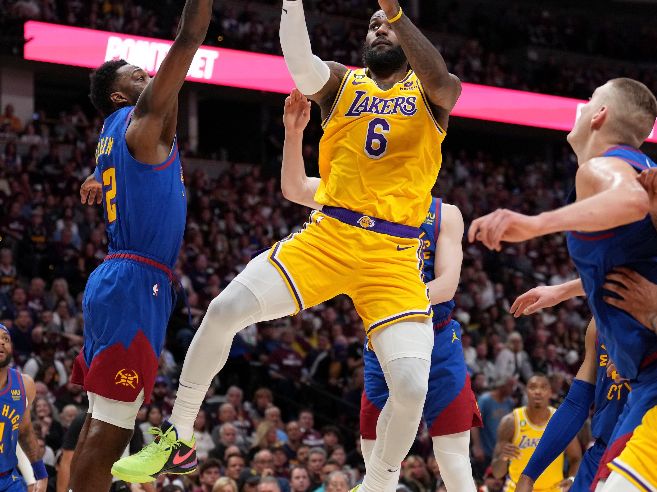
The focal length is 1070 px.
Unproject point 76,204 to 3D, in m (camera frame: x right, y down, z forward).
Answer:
(-4.27, -0.71, 18.18)

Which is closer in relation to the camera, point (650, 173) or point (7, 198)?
point (650, 173)

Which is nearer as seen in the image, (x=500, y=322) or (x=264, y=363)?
(x=264, y=363)

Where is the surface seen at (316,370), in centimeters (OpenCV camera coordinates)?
(-18, 186, 1601)

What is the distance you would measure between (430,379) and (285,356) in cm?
935

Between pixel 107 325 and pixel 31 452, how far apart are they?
373cm

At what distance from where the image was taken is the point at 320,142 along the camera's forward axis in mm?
5955

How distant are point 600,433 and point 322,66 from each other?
236cm

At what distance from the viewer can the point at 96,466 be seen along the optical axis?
537 cm

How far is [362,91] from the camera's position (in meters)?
5.81

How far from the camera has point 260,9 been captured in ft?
84.4

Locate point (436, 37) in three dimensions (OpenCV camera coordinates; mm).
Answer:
(2909, -5611, 28791)

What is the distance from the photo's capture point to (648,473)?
3.88 meters

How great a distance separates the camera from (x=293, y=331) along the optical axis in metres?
16.7

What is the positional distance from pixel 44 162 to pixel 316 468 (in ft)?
33.7

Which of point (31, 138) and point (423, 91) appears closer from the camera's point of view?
point (423, 91)

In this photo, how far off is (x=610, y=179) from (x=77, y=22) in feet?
61.1

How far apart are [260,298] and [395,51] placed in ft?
5.24

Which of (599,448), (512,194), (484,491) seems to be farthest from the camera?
(512,194)

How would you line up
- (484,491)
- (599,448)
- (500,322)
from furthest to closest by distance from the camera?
(500,322), (484,491), (599,448)

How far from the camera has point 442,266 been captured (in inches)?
271

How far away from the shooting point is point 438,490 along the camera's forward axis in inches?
500

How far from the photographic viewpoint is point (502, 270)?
22363 millimetres
